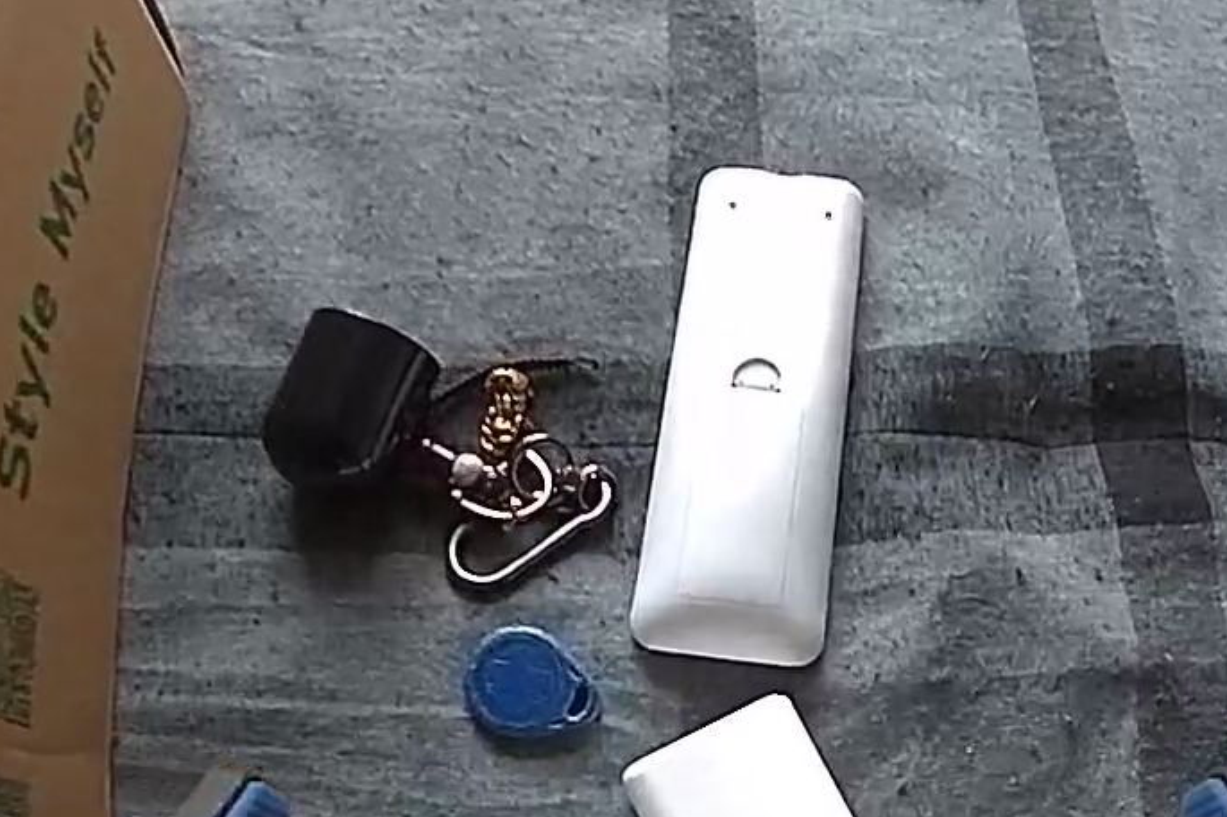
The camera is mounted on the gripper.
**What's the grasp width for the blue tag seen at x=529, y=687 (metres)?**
Looks like 0.031 metres.

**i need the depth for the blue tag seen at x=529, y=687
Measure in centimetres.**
Looks like 25.9 centimetres.

